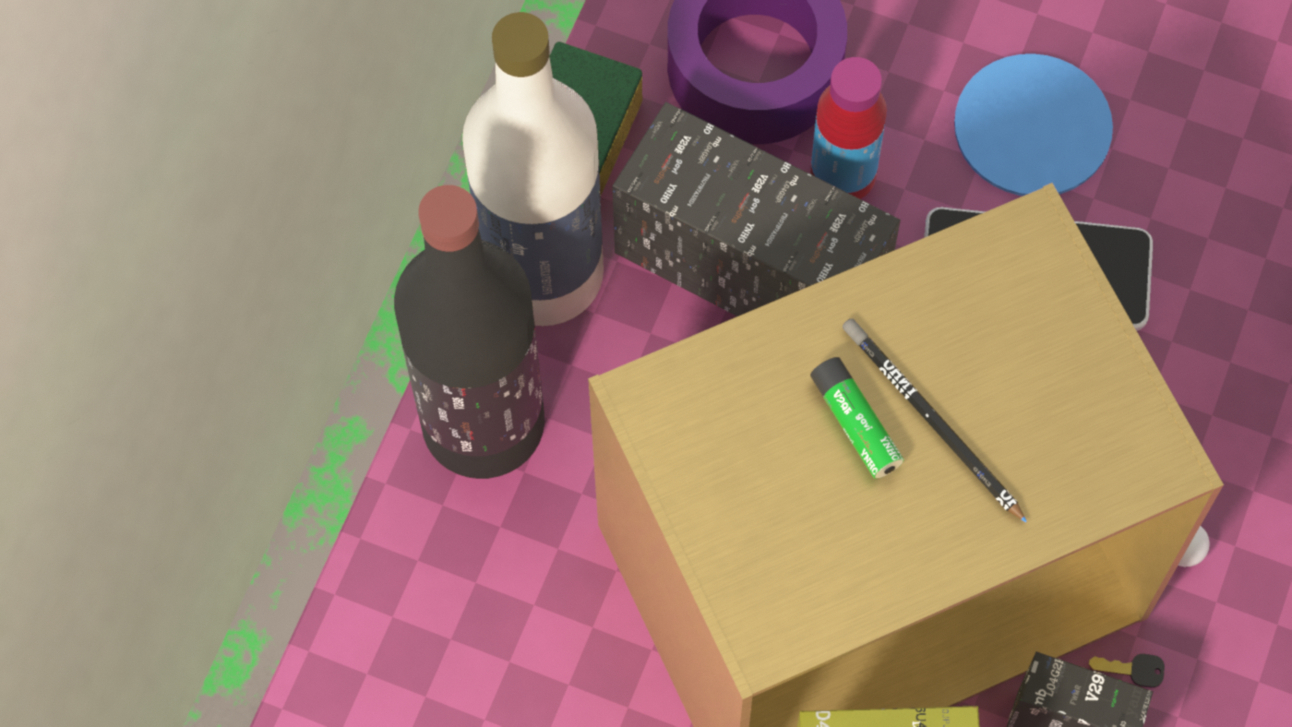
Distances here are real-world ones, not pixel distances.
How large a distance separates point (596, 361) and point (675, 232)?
106mm

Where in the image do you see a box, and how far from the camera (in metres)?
(736, 217), 1.622 metres

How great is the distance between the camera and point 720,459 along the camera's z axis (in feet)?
4.646

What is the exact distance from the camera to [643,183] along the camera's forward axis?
5.351 ft

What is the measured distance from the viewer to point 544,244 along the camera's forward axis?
5.224 ft

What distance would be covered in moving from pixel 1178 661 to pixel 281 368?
84.8 centimetres

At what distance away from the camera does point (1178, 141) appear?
1749 mm

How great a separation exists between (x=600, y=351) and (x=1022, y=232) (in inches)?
13.13

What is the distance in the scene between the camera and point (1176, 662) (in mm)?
1620

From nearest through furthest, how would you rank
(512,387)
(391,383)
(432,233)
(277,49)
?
1. (432,233)
2. (512,387)
3. (277,49)
4. (391,383)

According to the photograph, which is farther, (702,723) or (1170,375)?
(1170,375)

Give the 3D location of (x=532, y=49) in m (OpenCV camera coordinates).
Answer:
(-0.060, -0.165, 1.436)

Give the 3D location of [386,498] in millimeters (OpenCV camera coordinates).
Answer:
(-158, 82, 1661)

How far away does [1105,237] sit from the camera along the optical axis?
5.628 ft

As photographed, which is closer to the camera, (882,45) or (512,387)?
(512,387)

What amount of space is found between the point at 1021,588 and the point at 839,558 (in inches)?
10.61

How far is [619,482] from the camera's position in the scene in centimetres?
148.2

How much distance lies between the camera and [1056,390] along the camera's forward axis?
143.0cm
